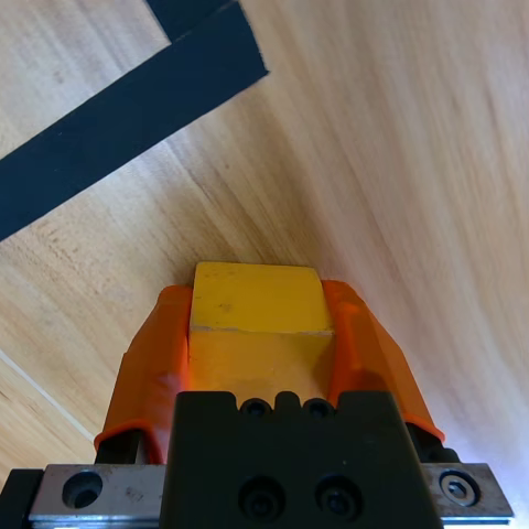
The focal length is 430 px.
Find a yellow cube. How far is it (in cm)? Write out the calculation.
Position in the image: (261, 327)
Endpoints: (189, 331), (333, 339)
Apparent size = sqrt((333 - 189)**2 + (339 - 331)**2) = 144 px
Real size ~ 4.0 cm
Depth = focal length * real size / apparent size = 430 * 4.0 / 144 = 11.9 cm
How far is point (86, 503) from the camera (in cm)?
7.9
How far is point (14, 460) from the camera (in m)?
0.185
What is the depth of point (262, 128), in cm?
12.6
